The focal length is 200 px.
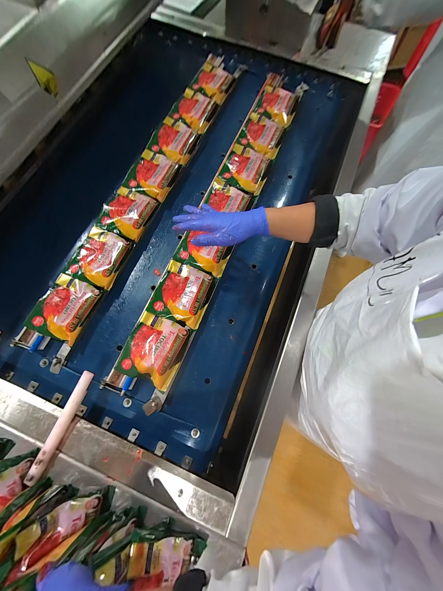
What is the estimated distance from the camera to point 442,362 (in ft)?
0.45

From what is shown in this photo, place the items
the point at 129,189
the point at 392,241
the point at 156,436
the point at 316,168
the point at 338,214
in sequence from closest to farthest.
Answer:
the point at 392,241 < the point at 338,214 < the point at 156,436 < the point at 129,189 < the point at 316,168

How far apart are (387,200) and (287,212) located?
0.14 meters

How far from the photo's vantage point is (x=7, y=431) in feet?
1.32

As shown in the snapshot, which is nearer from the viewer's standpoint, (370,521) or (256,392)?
(370,521)

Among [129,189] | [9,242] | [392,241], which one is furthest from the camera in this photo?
[9,242]

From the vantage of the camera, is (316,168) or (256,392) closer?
(256,392)

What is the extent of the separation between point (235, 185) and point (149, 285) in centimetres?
38.3

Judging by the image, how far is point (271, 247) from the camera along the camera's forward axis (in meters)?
0.53

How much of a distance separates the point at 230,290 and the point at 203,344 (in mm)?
151

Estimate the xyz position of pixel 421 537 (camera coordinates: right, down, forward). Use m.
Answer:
(0.129, 0.156, 0.128)

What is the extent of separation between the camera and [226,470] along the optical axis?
598mm

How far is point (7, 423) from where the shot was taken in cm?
40.5

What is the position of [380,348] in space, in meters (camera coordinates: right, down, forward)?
(0.126, 0.042, 0.158)

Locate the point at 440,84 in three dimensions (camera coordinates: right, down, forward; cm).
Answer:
(66.5, -64.0, 60.2)

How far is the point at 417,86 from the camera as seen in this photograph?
614 millimetres

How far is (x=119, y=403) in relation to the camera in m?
0.44

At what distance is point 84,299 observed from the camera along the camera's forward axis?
18.82 inches

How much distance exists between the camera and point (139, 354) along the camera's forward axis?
43.7cm

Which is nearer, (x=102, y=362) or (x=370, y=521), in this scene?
(x=370, y=521)

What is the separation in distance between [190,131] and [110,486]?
3.131 ft

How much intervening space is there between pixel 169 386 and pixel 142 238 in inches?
15.21

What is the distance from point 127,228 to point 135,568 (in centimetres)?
64.2
